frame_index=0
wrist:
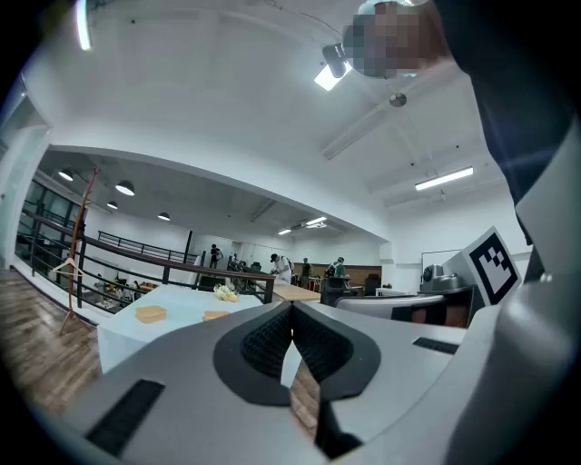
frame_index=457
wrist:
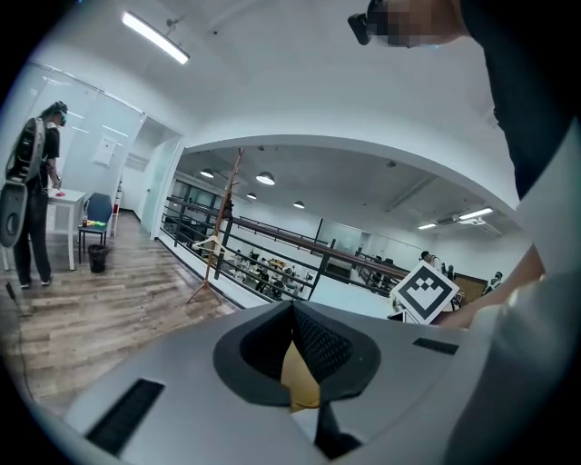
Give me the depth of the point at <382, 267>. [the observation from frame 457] 1.1 metres.
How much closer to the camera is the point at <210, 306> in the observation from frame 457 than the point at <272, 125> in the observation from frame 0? 0.8 metres.
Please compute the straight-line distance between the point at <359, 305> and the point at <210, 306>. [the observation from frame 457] 1.4 metres.
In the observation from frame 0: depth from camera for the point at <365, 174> 3.0 metres.
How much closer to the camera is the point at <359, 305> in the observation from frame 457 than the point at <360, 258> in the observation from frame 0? 3.8 metres.
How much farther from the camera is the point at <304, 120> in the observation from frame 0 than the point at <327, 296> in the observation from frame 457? 1.3 metres.
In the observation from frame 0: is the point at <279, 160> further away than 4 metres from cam No.
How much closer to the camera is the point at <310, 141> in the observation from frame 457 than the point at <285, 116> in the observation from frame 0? 0.5 metres.
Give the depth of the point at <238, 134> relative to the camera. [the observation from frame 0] 1.8 metres.
